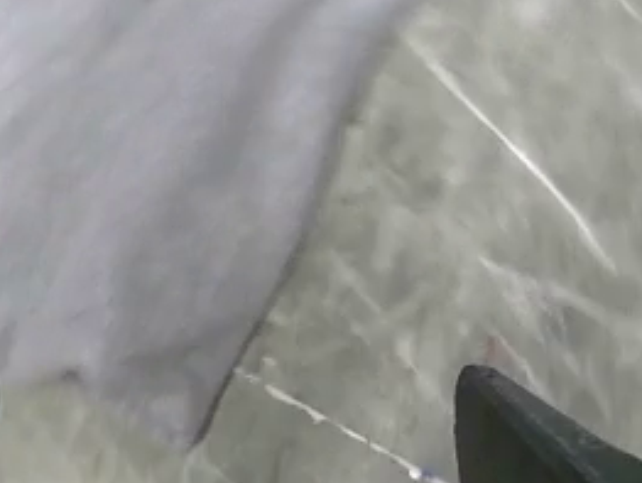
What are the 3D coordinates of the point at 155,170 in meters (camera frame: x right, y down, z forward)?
(-0.060, -0.025, 0.342)

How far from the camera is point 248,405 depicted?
1.050ft

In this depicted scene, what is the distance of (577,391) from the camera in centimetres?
33.1

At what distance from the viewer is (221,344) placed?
32.5cm

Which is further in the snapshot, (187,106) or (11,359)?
(187,106)

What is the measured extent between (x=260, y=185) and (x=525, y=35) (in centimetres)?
11.7

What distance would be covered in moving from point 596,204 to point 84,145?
0.185 m

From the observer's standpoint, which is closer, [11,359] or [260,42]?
[11,359]

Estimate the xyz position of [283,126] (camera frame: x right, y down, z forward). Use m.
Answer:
(-0.014, -0.042, 0.351)

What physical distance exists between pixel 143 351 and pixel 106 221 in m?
0.048

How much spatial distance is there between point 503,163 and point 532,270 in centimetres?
4.1

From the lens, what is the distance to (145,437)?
1.030ft

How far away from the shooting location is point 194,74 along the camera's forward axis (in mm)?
354

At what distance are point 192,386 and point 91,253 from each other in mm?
58

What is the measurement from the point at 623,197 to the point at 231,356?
153 mm

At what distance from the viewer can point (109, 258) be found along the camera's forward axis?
331 mm

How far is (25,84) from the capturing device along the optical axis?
1.139 ft

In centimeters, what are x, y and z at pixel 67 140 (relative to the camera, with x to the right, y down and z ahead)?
(-9.2, -3.6, 34.2)

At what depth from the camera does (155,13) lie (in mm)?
360

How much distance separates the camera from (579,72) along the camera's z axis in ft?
1.206
